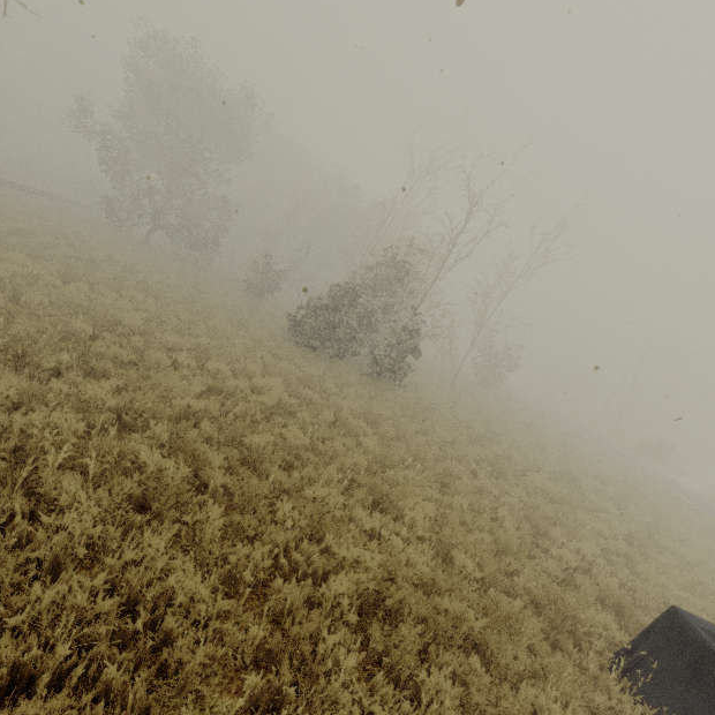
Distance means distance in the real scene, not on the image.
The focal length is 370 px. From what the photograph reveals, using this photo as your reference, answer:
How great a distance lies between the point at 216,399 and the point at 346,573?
195 inches

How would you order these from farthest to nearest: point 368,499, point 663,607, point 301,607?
point 663,607
point 368,499
point 301,607

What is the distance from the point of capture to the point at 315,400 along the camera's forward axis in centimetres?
1076

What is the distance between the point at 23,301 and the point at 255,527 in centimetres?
851

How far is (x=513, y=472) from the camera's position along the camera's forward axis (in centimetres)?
1210

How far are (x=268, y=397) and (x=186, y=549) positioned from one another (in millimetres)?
4489

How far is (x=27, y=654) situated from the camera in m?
2.70

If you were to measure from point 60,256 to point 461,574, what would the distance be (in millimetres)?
16143

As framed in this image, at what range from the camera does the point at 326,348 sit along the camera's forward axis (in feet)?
59.8

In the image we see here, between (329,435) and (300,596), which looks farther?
(329,435)

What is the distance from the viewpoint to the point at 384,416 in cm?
1193

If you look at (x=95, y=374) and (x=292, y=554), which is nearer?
(x=292, y=554)

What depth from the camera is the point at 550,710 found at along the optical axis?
3.84 m

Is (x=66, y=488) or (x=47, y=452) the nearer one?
(x=66, y=488)

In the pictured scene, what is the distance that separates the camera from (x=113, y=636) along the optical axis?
10.7ft

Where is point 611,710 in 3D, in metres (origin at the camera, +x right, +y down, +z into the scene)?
(3.08, 4.28, 4.49)

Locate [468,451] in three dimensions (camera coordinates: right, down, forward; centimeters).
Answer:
(347, 294, 1152)

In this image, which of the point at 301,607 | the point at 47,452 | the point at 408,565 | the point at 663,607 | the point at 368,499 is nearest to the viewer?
the point at 301,607

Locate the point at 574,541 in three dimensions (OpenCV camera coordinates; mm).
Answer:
(4940, 4183, 8405)

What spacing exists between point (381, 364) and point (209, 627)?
40.7 ft

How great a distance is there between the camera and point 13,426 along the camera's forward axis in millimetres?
4881

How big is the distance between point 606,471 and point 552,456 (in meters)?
3.83
